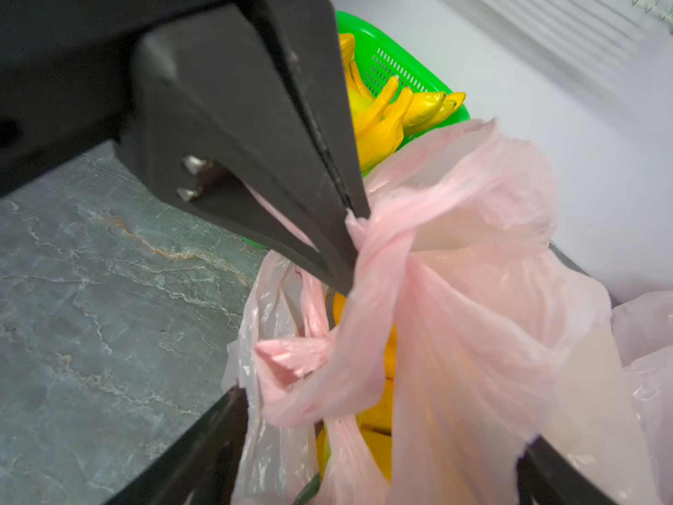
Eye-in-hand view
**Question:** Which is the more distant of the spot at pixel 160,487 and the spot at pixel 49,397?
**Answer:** the spot at pixel 49,397

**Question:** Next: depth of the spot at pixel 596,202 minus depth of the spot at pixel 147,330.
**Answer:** 173 millimeters

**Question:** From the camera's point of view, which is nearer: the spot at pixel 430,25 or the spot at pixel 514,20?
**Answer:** the spot at pixel 514,20

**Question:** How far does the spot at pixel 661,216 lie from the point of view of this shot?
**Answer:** 359 millimeters

